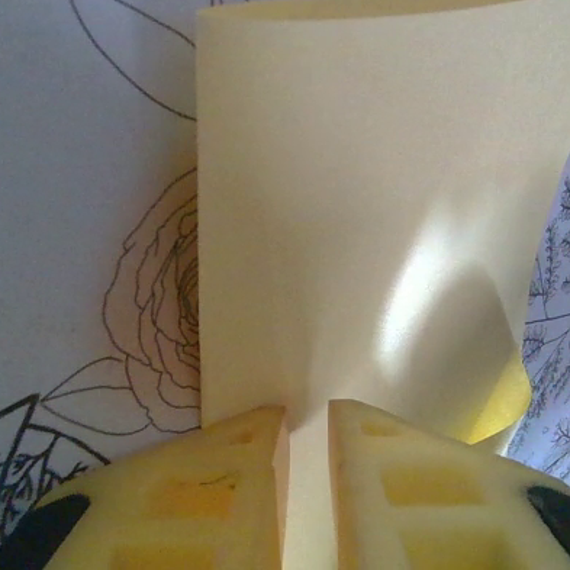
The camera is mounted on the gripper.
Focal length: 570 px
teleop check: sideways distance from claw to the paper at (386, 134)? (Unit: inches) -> Right by 0.4 inches
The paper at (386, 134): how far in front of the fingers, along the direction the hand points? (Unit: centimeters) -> 1.1 centimeters
